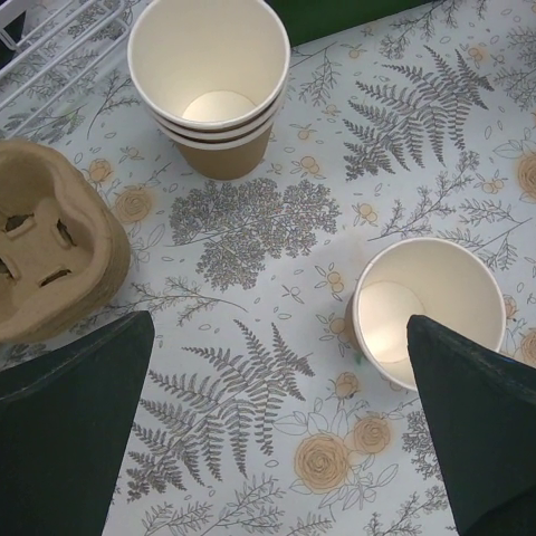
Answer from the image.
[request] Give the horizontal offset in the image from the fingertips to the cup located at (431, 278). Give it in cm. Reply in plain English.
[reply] Looks like 10.2 cm to the right.
